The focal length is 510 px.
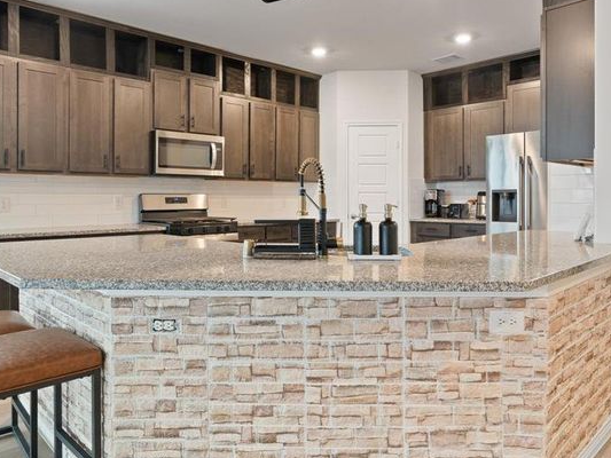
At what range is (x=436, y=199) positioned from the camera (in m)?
6.27

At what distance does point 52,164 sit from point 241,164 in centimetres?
196

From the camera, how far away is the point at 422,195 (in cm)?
633

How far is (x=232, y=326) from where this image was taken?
1.80 m

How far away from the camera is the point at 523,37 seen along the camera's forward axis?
4.75 meters

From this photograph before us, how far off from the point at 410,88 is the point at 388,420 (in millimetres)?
4909

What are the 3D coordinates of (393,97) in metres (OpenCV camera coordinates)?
(1.07, -1.59, 6.04)

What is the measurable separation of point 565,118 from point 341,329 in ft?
6.29

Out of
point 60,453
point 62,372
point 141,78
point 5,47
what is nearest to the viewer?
point 62,372

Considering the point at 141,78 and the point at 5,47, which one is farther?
the point at 141,78

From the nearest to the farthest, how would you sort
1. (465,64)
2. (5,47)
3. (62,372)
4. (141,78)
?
(62,372) < (5,47) < (141,78) < (465,64)

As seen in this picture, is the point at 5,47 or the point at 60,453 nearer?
the point at 60,453

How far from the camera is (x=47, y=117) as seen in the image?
4.06 metres

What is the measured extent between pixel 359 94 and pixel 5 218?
3982 mm

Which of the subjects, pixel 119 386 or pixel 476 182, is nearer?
pixel 119 386

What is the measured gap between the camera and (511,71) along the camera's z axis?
18.0 feet

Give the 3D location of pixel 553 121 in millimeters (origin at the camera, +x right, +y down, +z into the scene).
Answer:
(1406, -611, 2851)

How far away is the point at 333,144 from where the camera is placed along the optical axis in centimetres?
612

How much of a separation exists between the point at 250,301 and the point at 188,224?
9.84ft

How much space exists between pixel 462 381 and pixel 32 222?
384cm

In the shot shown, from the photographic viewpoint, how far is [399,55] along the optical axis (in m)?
5.35

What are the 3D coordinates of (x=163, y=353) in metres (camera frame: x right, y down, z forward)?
(-0.50, 0.43, 1.81)

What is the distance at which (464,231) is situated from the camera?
5681 mm
